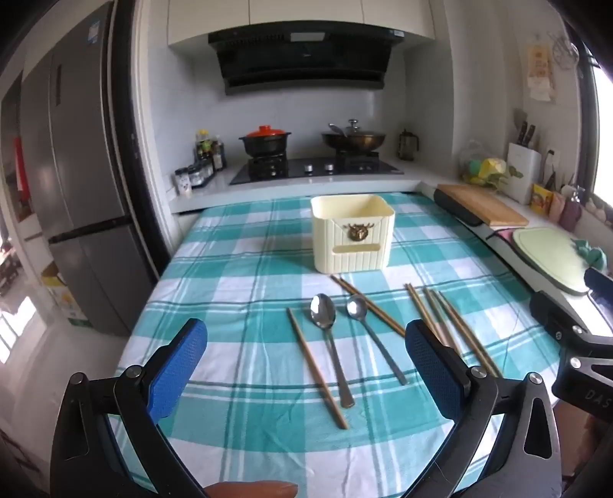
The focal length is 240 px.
**Which has more distance from the camera: the surface at (408, 127) or the surface at (278, 166)? Use a full sentence.**
Comparing how far the surface at (278, 166) and the surface at (408, 127) are from the camera, the farther is the surface at (408, 127).

**In terms of distance from the camera, by what margin does the surface at (222, 327) exceed the surface at (306, 365)? Use a full sentence.**
Seen from the camera, the surface at (222, 327) lies further off than the surface at (306, 365) by about 6.5 cm.

**Can you tell how far the surface at (260, 87) is from the camera? Use a full sentence.**
Looking through the camera, the surface at (260, 87) is about 102.1 cm away.

**Next, the distance between the surface at (471, 284) and the surface at (222, 327). Use a full sentence.**
The real-world distance between the surface at (471, 284) and the surface at (222, 327) is approximately 51.3 cm.

**The surface at (285, 106) or the surface at (471, 284): which one is nearer the camera? Use a full sentence.**
From the camera's viewpoint, the closer of the surface at (285, 106) and the surface at (471, 284) is the surface at (471, 284).

**What is the Euclidean distance between the surface at (306, 365) and the surface at (285, 106)? Use a full sentence.**
Measured in 3D, the distance from the surface at (306, 365) to the surface at (285, 106) is 132.5 cm.

**Measure the surface at (278, 166) to the surface at (260, 87), straight line. Use a full sentence.**
The estimated distance from the surface at (260, 87) to the surface at (278, 166) is 49.5 cm.

